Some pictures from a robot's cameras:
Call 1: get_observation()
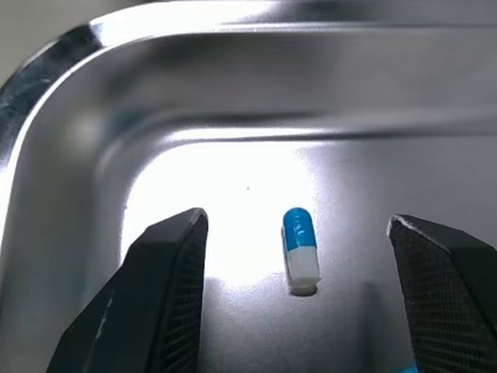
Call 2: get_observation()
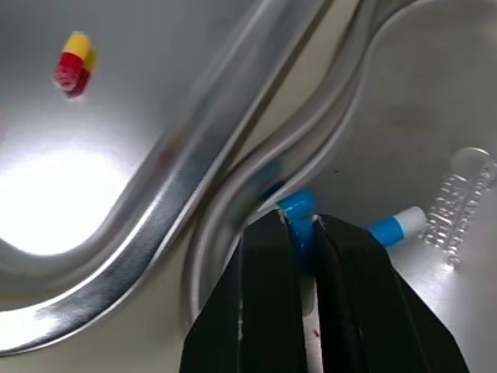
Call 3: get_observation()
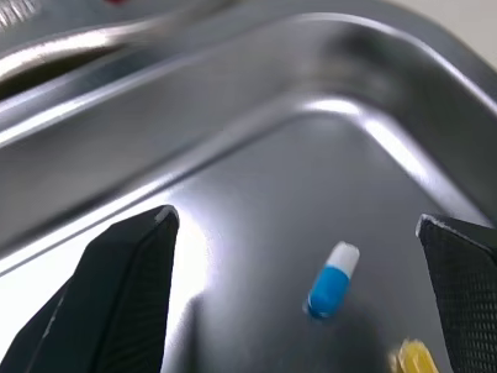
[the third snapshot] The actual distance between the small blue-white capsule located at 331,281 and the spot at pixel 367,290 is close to 0.5 inches.
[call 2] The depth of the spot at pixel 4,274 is 5.4 inches.
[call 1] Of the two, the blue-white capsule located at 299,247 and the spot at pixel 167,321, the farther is the blue-white capsule located at 299,247.
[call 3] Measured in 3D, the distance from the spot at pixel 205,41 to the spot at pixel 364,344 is 3.6 inches.
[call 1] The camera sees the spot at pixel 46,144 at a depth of 4.6 inches.
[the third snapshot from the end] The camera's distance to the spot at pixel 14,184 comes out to 4.2 inches.
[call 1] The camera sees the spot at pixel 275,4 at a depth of 5.0 inches.
